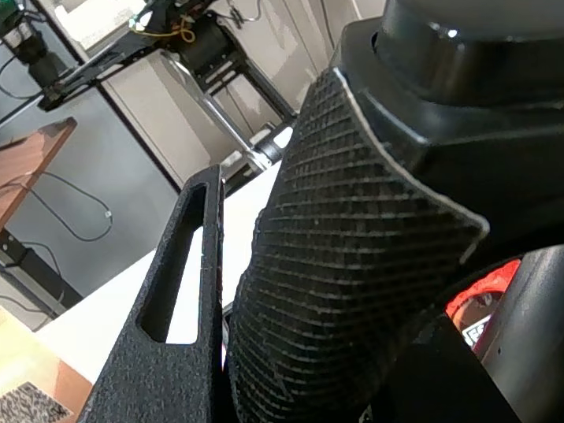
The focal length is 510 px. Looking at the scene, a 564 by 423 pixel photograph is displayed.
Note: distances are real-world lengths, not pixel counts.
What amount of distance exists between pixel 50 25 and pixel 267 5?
64.0cm

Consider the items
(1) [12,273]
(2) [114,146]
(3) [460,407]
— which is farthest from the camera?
(2) [114,146]

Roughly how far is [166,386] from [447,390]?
4.1cm

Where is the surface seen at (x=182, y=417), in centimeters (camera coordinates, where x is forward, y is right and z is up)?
(6.9, -1.4, -2.8)

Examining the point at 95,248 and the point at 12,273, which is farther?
the point at 95,248

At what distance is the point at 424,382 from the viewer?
0.080 meters

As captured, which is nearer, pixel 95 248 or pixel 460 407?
pixel 460 407

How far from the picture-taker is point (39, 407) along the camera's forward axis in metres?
0.348

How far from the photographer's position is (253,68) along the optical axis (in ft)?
4.229

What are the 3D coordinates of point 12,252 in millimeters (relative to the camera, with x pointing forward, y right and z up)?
(1250, -693, -105)

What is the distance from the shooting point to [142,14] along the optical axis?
1160 millimetres

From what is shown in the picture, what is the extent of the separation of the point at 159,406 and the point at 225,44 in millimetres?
1275

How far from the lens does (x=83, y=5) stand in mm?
1676

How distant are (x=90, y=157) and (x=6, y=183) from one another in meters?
0.582

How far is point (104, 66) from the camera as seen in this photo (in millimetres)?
1184

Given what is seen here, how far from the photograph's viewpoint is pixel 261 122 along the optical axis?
1.514 metres

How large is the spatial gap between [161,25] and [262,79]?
11.00 inches

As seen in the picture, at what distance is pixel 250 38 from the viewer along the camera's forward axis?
1.558m

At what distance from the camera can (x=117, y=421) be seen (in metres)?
0.067

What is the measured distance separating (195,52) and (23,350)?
1.027 meters

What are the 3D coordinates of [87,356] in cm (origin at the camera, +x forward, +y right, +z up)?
(46.6, -18.4, -13.7)

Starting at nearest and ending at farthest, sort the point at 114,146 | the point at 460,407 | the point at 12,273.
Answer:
the point at 460,407, the point at 12,273, the point at 114,146
